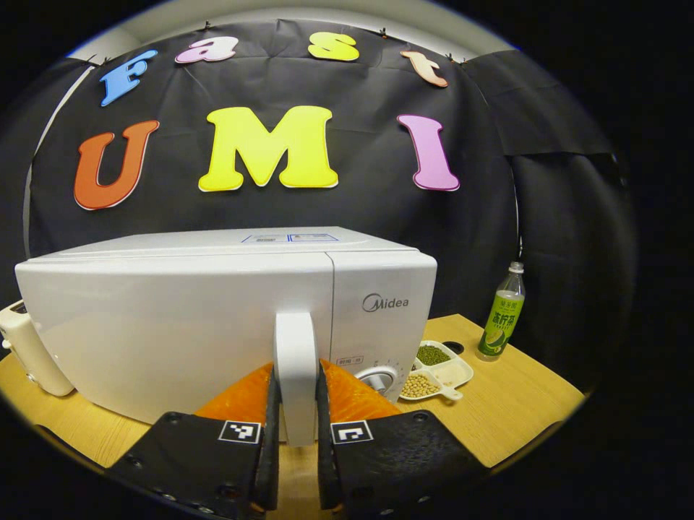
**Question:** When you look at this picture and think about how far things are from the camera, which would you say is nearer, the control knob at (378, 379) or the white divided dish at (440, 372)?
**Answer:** the control knob

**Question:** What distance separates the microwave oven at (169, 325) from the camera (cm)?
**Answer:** 11 cm

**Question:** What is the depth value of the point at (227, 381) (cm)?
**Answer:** 13 cm

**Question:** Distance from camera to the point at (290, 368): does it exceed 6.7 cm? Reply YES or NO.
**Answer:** YES

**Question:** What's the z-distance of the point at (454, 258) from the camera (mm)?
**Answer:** 651 mm

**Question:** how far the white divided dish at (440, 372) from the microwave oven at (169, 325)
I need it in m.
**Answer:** 0.39 m

